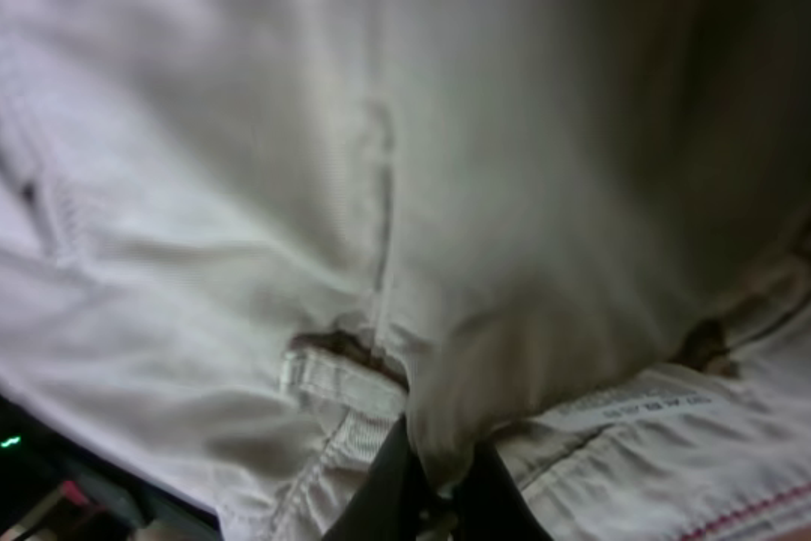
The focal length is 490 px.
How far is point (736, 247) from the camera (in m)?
0.104
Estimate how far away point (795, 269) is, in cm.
10.1
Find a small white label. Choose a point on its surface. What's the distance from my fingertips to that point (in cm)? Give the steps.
Where the fingertips would meet: pixel (436, 447), depth ≈ 9.5 cm
Small white label: pixel (670, 391), depth ≈ 12.7 cm
Ahead = object depth - fingertip depth = 12.7 - 9.5 = 3.2 cm
Right of the fingertips ≈ 6.1 cm
Down from the fingertips ≈ -0.3 cm
Total distance = sqrt(ahead^2 + right^2 + down^2) = sqrt(3.2^2 + 6.1^2 + (-0.3)^2) = 6.9 cm
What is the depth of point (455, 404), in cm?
14.0
